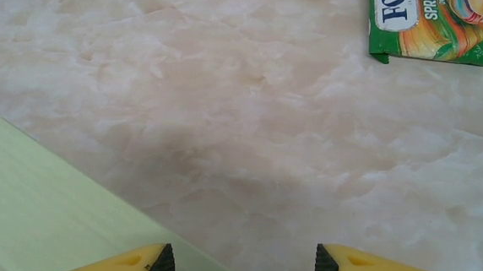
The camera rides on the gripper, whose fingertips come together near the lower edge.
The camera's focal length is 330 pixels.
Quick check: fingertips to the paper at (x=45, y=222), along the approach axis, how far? approx. 0.5 inches
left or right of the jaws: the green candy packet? right
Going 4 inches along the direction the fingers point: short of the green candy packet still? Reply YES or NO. YES
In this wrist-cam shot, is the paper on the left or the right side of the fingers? left
